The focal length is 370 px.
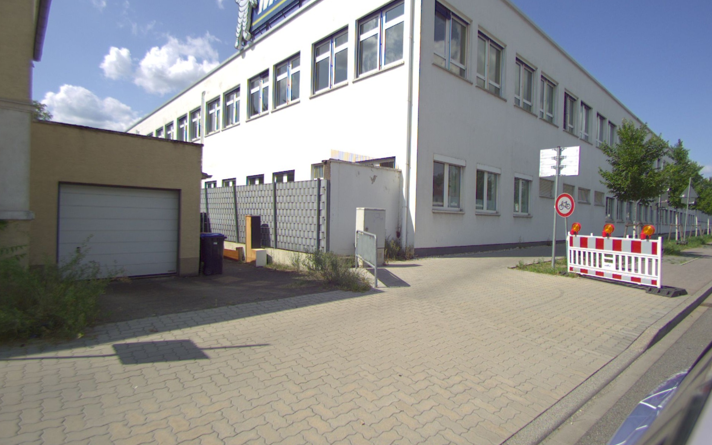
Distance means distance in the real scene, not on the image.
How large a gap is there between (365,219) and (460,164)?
593cm

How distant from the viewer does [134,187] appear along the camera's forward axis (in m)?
8.67

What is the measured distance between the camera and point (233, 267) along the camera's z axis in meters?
11.2

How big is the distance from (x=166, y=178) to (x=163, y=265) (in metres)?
2.13

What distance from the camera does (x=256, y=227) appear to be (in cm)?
1209

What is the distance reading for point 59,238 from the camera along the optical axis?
7.91m

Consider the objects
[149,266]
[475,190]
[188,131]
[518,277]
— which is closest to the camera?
[518,277]

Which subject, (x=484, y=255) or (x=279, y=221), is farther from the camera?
(x=484, y=255)

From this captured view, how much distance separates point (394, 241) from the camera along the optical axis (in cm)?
1142

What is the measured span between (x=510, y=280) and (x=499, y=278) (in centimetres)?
31

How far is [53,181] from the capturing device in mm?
7642

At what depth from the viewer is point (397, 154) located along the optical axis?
12.3 metres

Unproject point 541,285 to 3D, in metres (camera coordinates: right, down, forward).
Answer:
(3.81, 1.24, 7.72)

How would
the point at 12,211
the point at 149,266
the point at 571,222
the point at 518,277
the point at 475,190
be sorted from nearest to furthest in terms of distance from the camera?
the point at 12,211 → the point at 518,277 → the point at 149,266 → the point at 475,190 → the point at 571,222

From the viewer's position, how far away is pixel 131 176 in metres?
8.59

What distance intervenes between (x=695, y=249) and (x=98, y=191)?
25354 mm

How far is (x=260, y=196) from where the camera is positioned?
1255 cm

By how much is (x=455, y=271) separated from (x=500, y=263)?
2.47 m

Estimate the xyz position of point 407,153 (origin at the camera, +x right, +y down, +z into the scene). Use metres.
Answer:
(1.62, -2.11, 11.81)

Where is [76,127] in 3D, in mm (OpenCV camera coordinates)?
(-5928, -1947, 7834)

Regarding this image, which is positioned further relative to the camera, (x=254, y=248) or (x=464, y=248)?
(x=464, y=248)

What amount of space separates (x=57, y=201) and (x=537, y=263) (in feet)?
40.6

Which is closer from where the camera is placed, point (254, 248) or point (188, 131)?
point (254, 248)
